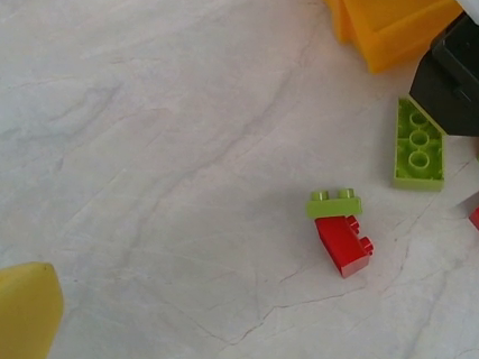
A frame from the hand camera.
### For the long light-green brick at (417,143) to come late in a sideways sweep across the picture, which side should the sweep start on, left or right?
left

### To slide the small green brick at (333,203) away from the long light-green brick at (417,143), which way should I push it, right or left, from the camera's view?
left

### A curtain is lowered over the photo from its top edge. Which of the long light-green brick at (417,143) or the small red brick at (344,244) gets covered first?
the long light-green brick

